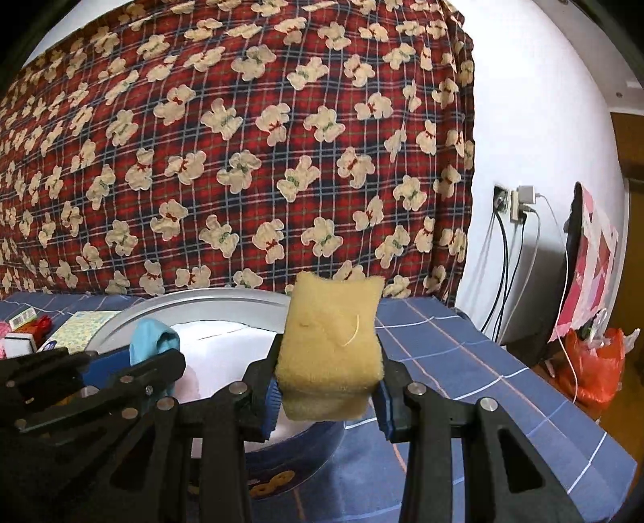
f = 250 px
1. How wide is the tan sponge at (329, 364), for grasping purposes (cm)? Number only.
3.7
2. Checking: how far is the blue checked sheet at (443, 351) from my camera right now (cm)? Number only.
32.2
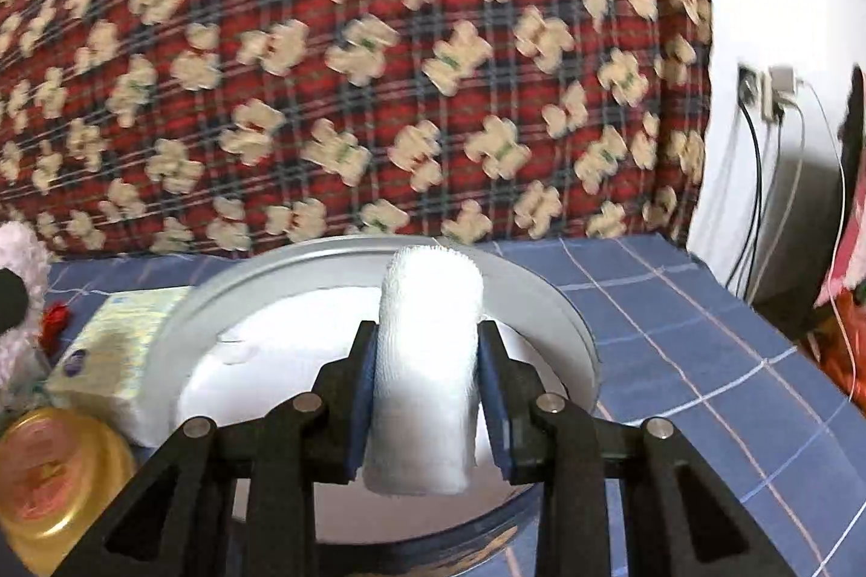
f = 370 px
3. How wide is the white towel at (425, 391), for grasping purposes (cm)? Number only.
2.8
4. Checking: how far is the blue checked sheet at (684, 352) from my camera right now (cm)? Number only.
25.5
